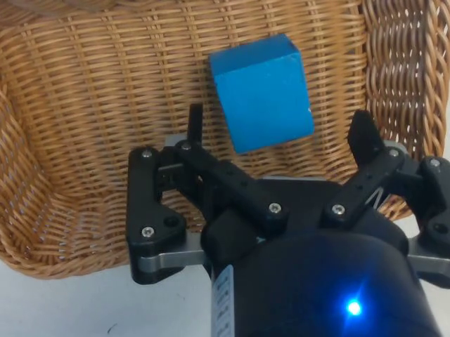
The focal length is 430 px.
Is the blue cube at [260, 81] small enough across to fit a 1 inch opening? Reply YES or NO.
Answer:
NO
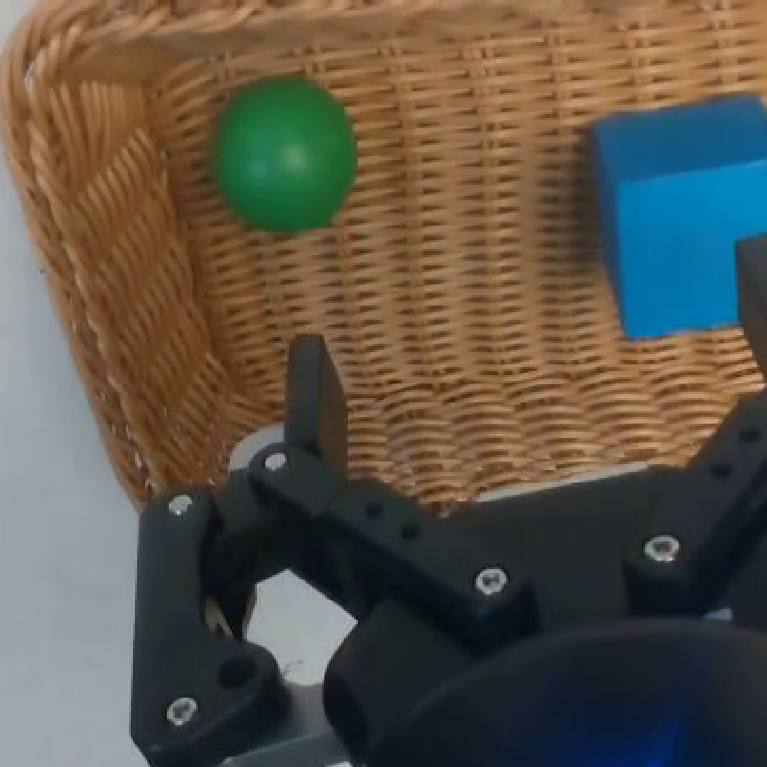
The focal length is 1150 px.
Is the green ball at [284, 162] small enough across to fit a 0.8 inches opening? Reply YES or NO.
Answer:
NO
